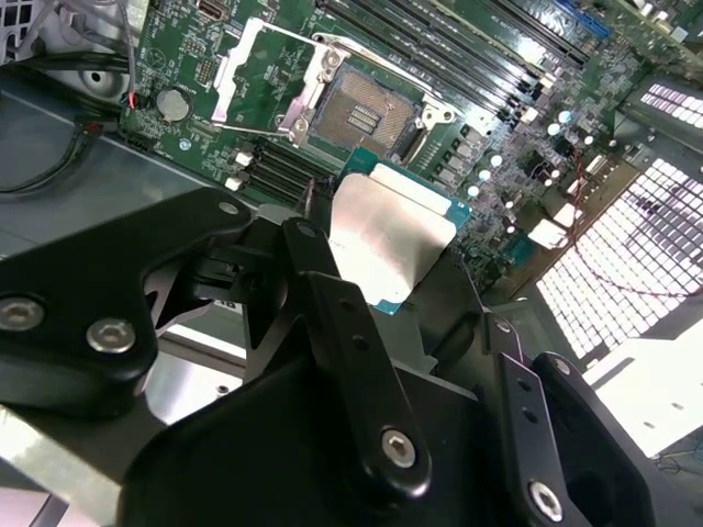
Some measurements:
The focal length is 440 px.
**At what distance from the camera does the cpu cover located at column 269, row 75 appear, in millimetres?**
Depth: 273 mm.

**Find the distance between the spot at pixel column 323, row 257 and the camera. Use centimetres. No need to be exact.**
It's about 11 cm away.

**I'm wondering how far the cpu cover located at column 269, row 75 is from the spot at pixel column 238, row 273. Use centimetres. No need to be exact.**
Around 21 cm, point to point.

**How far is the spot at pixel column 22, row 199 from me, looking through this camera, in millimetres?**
It's about 215 mm away.

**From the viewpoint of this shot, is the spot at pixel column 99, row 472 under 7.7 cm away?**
Yep.

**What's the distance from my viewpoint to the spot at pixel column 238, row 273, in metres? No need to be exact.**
Looks like 0.11 m.

